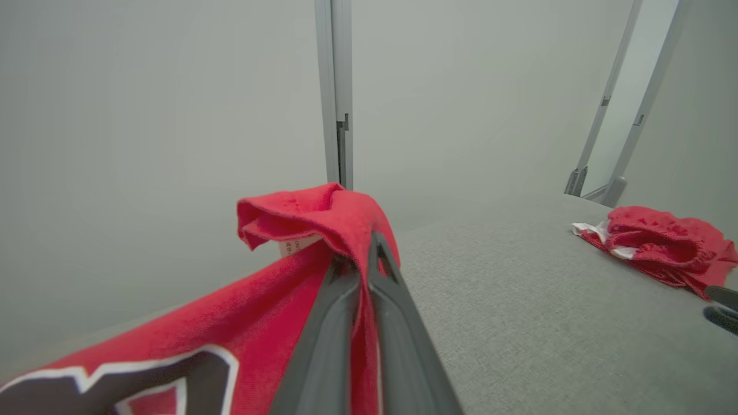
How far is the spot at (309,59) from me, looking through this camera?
about 18.2 in
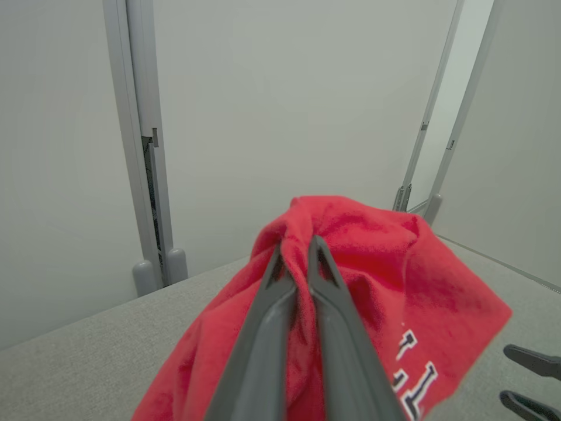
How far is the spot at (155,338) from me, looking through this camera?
about 11.5 in
